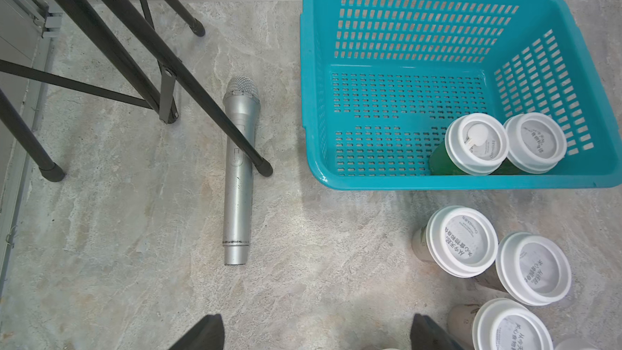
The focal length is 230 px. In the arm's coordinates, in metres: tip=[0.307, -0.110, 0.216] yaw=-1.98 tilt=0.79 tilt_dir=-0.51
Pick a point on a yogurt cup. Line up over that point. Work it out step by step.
Yogurt cup: at (457, 240)
Where the gripper would land: (303, 286)
Gap right in the image ≈ 0.164 m
Gap up in the image ≈ 0.046 m
Image right, in the arm's axes = (cos(yaw), sin(yaw)) = (cos(-1.98), sin(-1.98)) = (-0.398, -0.917)
Image up, in the arm's axes = (-sin(yaw), cos(yaw)) = (0.917, -0.398)
Move = gap right × image right + gap up × image up = 0.164 × (-0.398, -0.917) + 0.046 × (0.917, -0.398) = (-0.023, -0.169) m
Target = tip + move = (0.307, -0.110) + (-0.023, -0.169) = (0.284, -0.279) m
Length of the move = √((-0.023)² + (-0.169)²) = 0.171 m
Lined up to begin with (within 0.02 m)? 0.171 ≥ 0.02, so no
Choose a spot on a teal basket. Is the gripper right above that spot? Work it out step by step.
Teal basket: at (419, 52)
Where the gripper would land: (303, 286)
Gap right in the image ≈ 0.175 m
Gap up in the image ≈ 0.319 m
Image right, in the arm's axes = (cos(yaw), sin(yaw)) = (cos(-1.98), sin(-1.98)) = (-0.398, -0.917)
Image up, in the arm's axes = (-sin(yaw), cos(yaw)) = (0.917, -0.398)
Move = gap right × image right + gap up × image up = 0.175 × (-0.398, -0.917) + 0.319 × (0.917, -0.398) = (0.223, -0.287) m
Target = tip + move = (0.307, -0.110) + (0.223, -0.287) = (0.530, -0.397) m
Length of the move = √(0.223² + (-0.287)²) = 0.363 m
Lined up (within 0.02 m)? 0.363 ≥ 0.02, so no
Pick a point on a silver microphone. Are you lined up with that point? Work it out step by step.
Silver microphone: at (240, 99)
Where the gripper would land: (303, 286)
Gap right in the image ≈ -0.086 m
Gap up in the image ≈ 0.216 m
Image right, in the arm's axes = (cos(yaw), sin(yaw)) = (cos(-1.98), sin(-1.98)) = (-0.398, -0.917)
Image up, in the arm's axes = (-sin(yaw), cos(yaw)) = (0.917, -0.398)
Move = gap right × image right + gap up × image up = -0.086 × (-0.398, -0.917) + 0.216 × (0.917, -0.398) = (0.232, -0.007) m
Target = tip + move = (0.307, -0.110) + (0.232, -0.007) = (0.539, -0.117) m
Length of the move = √(0.232² + (-0.007)²) = 0.232 m
Lined up (within 0.02 m)? 0.232 ≥ 0.02, so no
